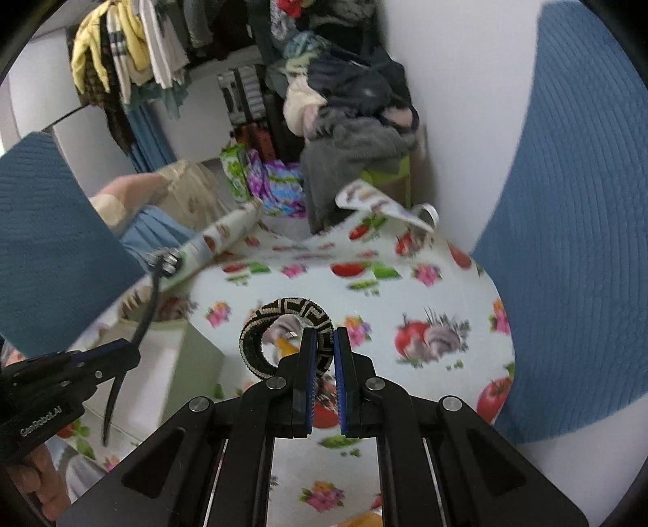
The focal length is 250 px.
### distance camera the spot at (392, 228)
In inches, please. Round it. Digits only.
23

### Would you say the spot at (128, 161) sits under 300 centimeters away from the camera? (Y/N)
Y

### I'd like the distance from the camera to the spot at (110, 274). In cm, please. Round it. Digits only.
40

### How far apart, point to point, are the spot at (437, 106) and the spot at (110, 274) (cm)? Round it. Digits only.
99

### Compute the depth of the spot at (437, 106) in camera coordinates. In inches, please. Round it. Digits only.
23

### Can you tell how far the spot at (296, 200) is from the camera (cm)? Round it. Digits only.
125

